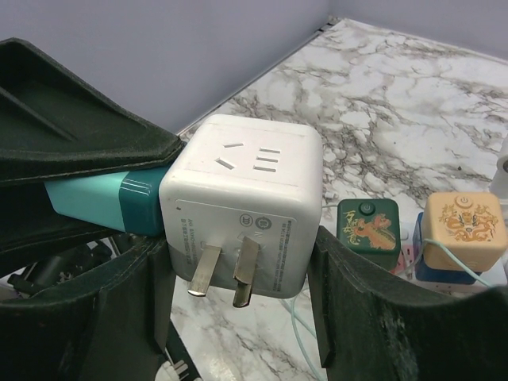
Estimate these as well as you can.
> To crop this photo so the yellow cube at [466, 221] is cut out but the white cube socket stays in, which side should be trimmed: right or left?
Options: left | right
right
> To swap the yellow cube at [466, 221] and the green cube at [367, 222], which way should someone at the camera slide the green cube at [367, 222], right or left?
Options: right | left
right
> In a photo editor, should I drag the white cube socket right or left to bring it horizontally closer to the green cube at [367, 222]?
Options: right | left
right
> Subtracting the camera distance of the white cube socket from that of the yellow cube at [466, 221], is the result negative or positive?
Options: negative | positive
positive
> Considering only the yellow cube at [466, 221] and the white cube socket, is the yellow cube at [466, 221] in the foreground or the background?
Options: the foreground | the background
the background
